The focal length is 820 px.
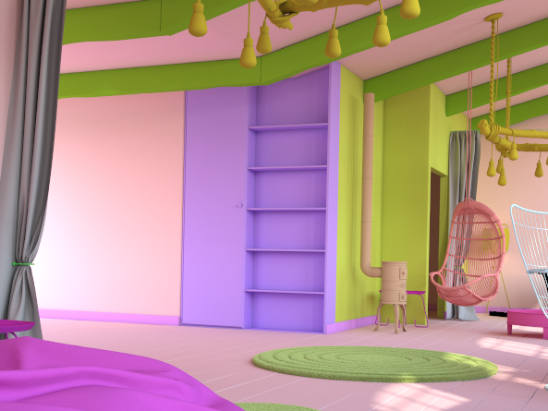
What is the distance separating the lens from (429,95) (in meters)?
11.0

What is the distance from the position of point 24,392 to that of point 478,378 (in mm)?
4010

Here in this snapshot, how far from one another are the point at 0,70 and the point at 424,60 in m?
6.17

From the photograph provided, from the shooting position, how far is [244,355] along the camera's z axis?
689cm

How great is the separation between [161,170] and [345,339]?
3.16 m

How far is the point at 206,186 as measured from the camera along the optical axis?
31.8ft

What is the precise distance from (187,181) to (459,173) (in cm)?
441

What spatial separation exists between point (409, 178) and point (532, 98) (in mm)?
3592

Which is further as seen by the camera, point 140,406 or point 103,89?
point 103,89

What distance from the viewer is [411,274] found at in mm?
10902

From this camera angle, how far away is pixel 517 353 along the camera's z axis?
24.7ft

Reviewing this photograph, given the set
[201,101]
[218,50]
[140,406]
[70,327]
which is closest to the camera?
[140,406]

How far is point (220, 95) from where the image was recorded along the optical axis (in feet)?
31.8

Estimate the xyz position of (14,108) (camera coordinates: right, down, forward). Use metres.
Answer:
(-1.61, -0.60, 5.10)

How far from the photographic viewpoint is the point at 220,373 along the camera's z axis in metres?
5.72

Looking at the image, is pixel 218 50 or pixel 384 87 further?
pixel 384 87

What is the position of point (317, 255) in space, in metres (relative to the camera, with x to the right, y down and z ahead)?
(0.50, 0.57, 9.36)

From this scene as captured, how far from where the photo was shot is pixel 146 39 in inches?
318

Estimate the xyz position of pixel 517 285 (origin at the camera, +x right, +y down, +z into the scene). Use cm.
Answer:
(402, 133, 1349)

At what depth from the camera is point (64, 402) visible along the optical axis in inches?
95.2

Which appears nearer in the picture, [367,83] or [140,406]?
[140,406]

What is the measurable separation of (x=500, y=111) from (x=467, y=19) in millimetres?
4944

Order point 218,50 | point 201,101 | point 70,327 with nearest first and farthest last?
point 218,50, point 70,327, point 201,101
